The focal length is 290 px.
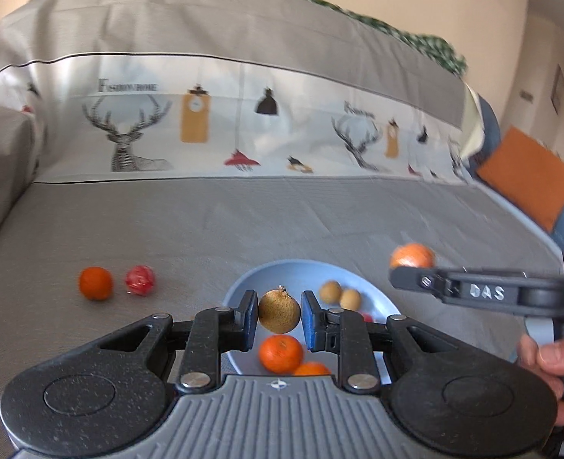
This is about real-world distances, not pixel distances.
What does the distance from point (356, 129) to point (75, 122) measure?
0.712m

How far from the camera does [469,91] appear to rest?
983 millimetres

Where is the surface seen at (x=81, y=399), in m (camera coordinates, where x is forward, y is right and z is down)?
(0.044, -0.045, 0.038)

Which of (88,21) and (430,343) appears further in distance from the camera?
(88,21)

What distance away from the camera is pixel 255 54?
0.562m

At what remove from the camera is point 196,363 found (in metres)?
0.066

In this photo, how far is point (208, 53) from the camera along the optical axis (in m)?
0.513

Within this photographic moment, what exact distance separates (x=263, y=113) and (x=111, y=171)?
360mm

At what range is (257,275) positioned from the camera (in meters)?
0.305

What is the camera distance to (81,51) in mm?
375

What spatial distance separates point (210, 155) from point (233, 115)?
107 mm

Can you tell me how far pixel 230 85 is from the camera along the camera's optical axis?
56.5 cm

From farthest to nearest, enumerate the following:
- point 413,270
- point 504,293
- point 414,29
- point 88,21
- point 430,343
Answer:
point 414,29, point 88,21, point 413,270, point 504,293, point 430,343

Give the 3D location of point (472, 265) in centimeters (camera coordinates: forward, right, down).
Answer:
(47.5, 37.9, 7.2)

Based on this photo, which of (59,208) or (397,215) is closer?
(59,208)

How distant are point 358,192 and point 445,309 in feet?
1.099

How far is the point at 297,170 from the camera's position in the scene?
2.073 ft

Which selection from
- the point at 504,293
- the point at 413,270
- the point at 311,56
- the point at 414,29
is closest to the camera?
the point at 504,293

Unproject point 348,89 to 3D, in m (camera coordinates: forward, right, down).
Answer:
(0.705, 0.184, -0.384)

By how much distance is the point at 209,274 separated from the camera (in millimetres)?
325

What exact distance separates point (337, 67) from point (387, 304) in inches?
24.77

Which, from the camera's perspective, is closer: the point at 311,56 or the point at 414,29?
the point at 311,56

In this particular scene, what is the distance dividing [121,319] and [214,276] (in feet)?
0.398
